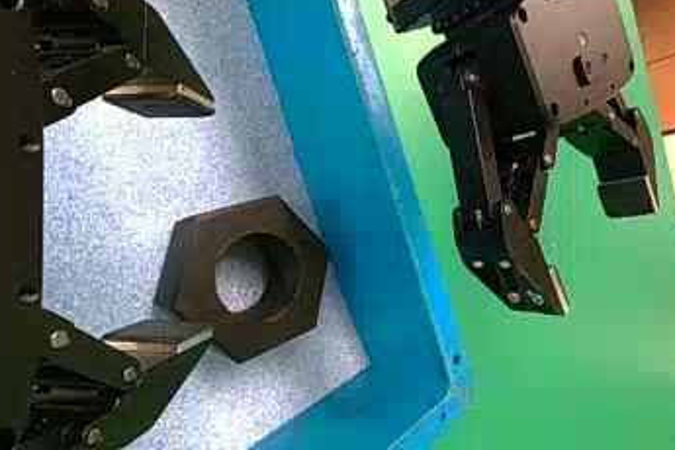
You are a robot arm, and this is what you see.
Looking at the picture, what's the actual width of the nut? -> approx. 10.2 centimeters
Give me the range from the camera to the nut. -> approx. 23.4 centimeters
